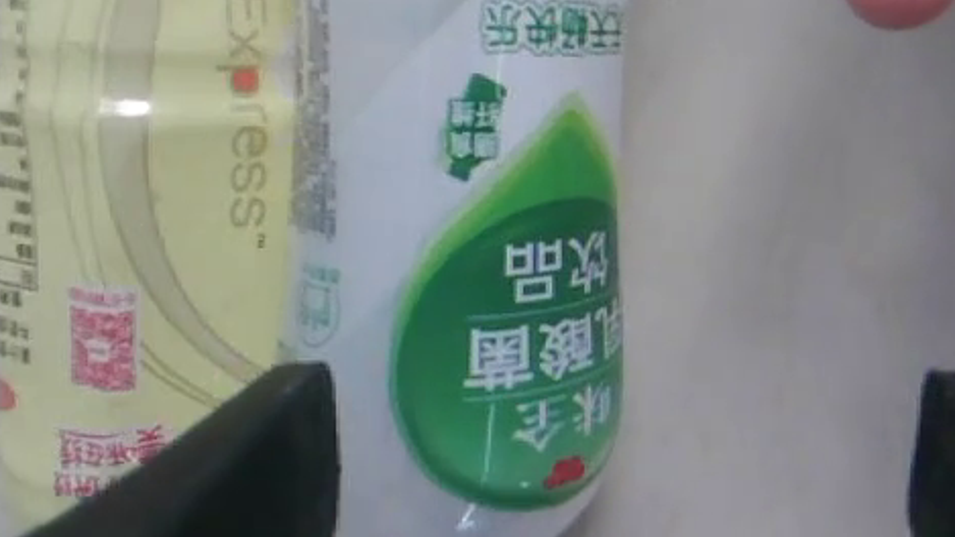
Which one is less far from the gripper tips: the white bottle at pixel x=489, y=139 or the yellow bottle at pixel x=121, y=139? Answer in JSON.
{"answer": "white bottle"}

